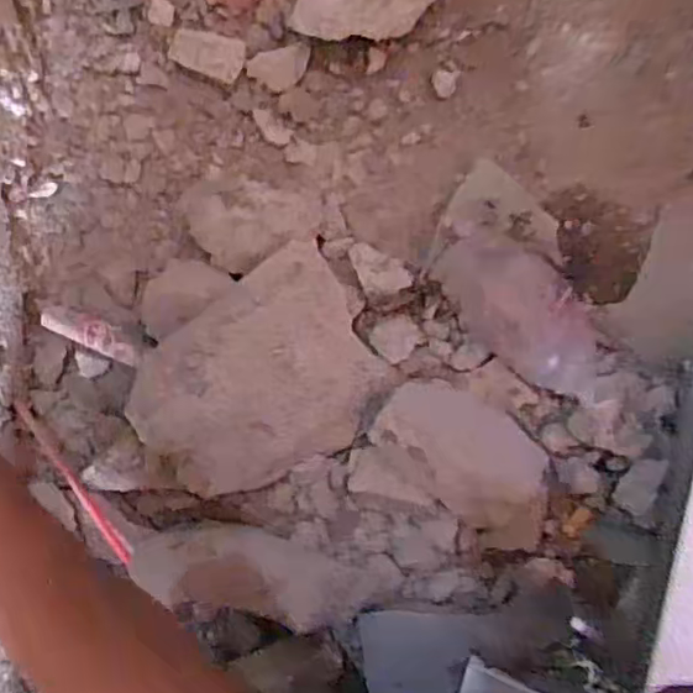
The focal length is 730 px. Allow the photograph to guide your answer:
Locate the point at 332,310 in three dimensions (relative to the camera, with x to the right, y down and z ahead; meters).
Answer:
(-0.012, -0.027, 0.564)

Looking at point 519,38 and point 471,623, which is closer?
point 471,623

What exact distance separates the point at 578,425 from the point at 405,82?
311 millimetres

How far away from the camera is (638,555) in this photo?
56.4cm

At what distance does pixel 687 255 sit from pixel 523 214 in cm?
13.0

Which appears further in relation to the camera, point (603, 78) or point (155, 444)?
point (603, 78)

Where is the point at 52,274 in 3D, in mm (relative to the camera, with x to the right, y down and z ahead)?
(-266, -65, 638)

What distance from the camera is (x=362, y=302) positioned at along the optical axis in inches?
23.44

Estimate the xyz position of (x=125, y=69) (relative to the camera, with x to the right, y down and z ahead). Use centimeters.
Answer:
(-19.7, -24.4, 64.0)

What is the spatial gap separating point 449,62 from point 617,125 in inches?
5.63

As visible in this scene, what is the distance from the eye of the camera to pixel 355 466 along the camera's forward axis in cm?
57.0

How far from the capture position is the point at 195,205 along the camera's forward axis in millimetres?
596

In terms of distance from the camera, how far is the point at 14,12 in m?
0.594

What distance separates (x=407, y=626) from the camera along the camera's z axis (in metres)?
0.571

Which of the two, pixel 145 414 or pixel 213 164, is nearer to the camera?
pixel 145 414

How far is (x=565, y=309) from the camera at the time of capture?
55.8 cm

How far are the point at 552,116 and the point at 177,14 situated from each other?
0.333 meters

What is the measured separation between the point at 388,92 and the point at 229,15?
0.155 metres

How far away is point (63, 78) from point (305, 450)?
39.3cm

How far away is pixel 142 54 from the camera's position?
25.25 inches

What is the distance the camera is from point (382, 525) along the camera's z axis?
58.8 cm
